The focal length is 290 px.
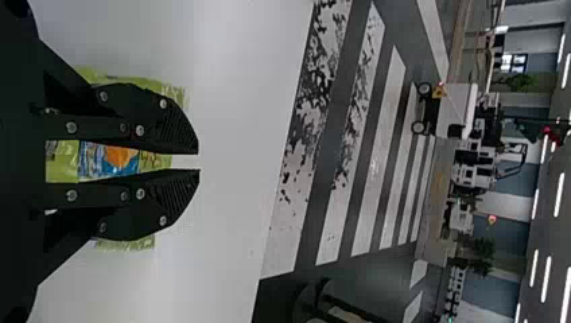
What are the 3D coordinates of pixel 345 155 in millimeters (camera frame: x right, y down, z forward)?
(470, -41, 2488)

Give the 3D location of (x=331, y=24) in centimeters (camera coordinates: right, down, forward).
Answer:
(28.9, -93.6, 201.1)

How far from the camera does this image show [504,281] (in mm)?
11030

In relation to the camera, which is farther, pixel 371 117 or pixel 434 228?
pixel 434 228

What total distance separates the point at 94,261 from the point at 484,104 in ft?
29.724

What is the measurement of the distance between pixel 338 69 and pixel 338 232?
1382mm

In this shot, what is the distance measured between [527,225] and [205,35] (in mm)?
14052

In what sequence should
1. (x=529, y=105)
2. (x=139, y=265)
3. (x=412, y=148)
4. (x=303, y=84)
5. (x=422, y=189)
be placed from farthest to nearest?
(x=529, y=105) > (x=422, y=189) > (x=412, y=148) > (x=303, y=84) > (x=139, y=265)

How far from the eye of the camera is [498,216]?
11.395 m

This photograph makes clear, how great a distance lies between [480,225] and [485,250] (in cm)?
99.1

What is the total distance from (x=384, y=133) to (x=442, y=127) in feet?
3.989

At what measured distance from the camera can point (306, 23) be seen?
1.636ft

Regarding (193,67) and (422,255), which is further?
(422,255)

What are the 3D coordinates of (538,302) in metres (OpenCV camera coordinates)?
(7.031, 4.033, 8.244)

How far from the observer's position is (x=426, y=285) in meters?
7.742

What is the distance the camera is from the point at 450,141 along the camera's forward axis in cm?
693.6

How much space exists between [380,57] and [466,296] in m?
12.538

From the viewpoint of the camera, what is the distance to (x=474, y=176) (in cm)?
788.6

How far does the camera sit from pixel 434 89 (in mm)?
3933

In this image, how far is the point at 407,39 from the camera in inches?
134.92

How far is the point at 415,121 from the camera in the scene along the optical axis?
166.21 inches

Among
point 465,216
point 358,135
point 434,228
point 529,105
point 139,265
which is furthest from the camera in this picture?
point 529,105

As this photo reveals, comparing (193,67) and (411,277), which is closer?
(193,67)
